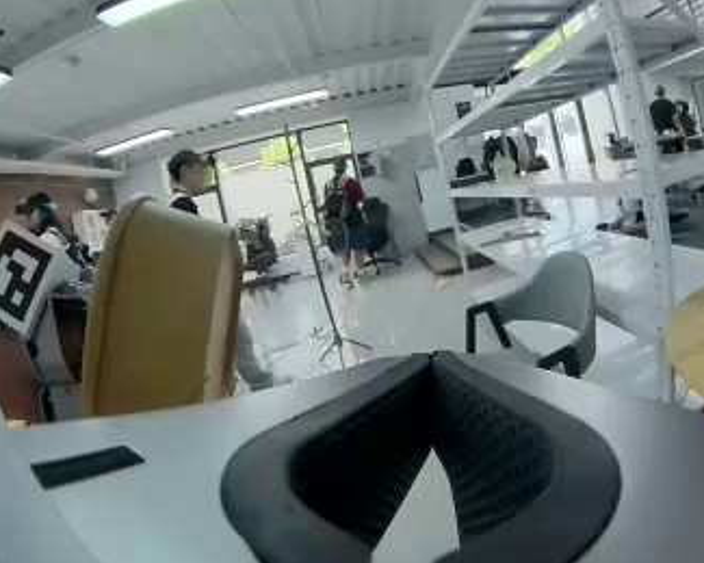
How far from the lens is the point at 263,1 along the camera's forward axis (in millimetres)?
2136

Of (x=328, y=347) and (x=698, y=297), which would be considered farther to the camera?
(x=328, y=347)

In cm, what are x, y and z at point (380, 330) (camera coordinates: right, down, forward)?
(24.2, 43.6, 300.7)

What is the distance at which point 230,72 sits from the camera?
3382 mm

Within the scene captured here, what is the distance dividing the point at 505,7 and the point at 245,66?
10.571 feet

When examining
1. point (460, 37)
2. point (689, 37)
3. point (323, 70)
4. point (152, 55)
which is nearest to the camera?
point (689, 37)

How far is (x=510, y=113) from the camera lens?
151.4 centimetres

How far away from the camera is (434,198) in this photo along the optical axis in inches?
192.88

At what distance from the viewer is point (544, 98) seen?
50.39 inches

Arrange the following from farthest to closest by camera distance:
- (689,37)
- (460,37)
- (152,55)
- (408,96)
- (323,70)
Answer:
(408,96)
(323,70)
(152,55)
(460,37)
(689,37)

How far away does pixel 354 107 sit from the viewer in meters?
4.474

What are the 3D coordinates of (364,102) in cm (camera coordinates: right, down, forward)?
(9.6, -263.3, 443.9)

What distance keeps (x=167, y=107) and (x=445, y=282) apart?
3.943m

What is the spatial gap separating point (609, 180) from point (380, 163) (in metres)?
4.490

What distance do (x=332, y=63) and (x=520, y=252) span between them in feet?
10.431

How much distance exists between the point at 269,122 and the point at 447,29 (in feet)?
9.777

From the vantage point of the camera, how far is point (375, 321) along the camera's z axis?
3.209 m

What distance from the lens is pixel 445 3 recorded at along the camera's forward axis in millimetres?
2277

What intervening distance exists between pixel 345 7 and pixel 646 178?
120.23 inches

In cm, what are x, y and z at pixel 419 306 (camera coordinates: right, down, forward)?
(63.9, 25.5, 320.6)

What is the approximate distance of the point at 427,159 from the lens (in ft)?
15.685

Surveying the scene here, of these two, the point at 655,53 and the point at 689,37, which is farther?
the point at 655,53

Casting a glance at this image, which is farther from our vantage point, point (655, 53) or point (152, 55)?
point (152, 55)
